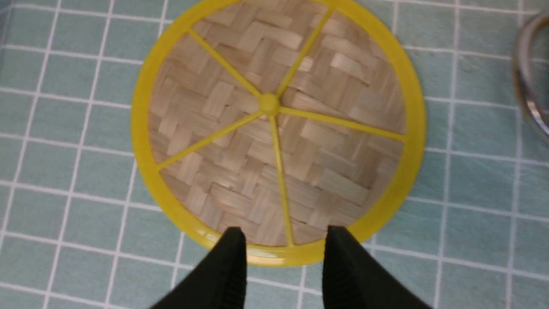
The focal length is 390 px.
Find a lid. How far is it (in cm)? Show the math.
Pixel: (269, 128)
Opposite edges: (131, 133), (425, 133)
Size in the image = 425 - 131 = 294 px
True size ≈ 21.1 cm
Distance from the camera = focal length * true size / size in the image = 390 * 21.1 / 294 = 28.0 cm
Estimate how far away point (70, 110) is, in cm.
31.0
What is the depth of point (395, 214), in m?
0.277
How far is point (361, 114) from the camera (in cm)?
26.5
